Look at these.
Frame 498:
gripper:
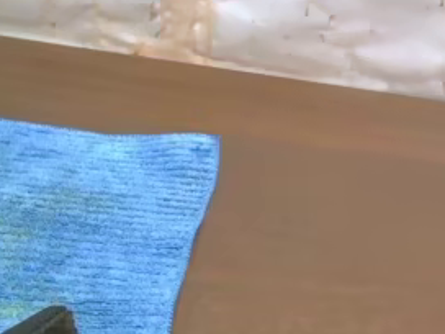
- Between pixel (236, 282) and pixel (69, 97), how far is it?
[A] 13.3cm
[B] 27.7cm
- [B]
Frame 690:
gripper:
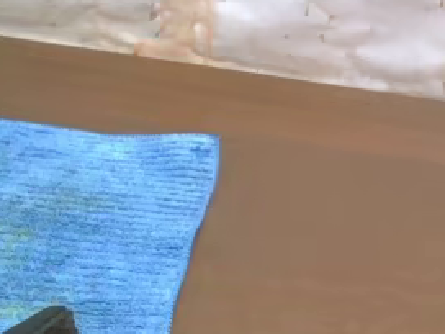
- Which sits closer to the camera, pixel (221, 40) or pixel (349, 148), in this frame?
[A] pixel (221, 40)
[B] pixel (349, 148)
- [B]
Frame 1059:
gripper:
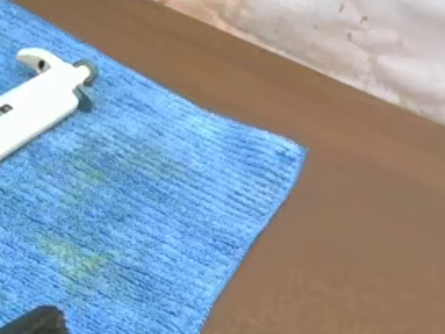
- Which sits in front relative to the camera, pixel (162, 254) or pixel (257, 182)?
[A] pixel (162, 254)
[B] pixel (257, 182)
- [A]
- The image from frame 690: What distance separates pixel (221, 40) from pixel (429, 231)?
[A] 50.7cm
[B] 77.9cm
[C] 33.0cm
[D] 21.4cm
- [C]
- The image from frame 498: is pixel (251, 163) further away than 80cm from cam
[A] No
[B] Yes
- [A]
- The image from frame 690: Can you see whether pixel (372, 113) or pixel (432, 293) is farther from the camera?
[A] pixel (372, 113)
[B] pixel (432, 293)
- [A]
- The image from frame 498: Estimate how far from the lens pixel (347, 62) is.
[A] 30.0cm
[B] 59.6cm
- [B]
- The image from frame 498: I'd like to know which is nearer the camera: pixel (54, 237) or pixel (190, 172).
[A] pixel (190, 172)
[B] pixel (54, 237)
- [B]
